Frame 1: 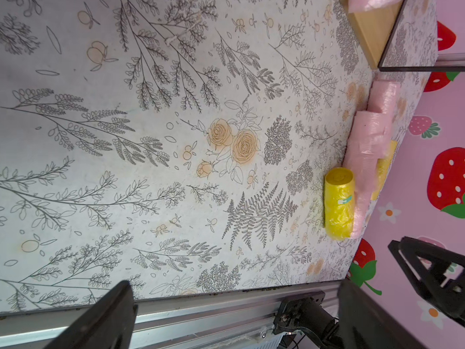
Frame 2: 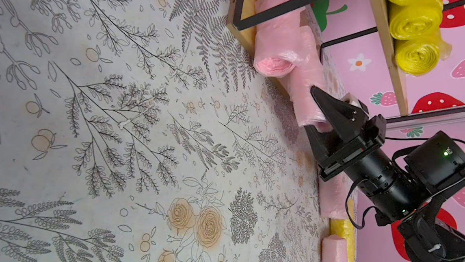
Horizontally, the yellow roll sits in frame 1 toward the right.
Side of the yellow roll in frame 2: right.
